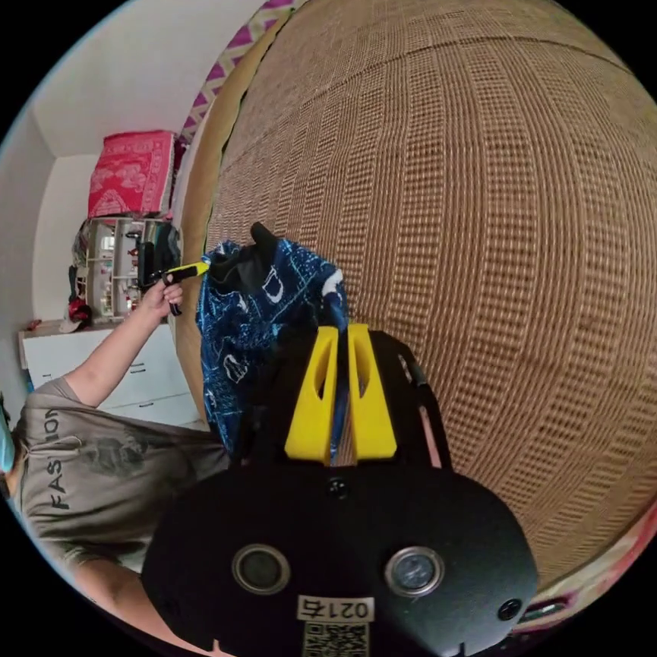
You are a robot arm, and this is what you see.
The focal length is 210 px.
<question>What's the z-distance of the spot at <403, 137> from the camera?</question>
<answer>0.113 meters</answer>
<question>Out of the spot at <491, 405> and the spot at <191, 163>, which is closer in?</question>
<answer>the spot at <491, 405></answer>
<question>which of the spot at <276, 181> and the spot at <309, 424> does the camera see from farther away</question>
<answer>the spot at <276, 181></answer>
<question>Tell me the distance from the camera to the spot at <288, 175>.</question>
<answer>0.208 meters</answer>
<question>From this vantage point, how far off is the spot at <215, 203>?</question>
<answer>0.397 meters</answer>
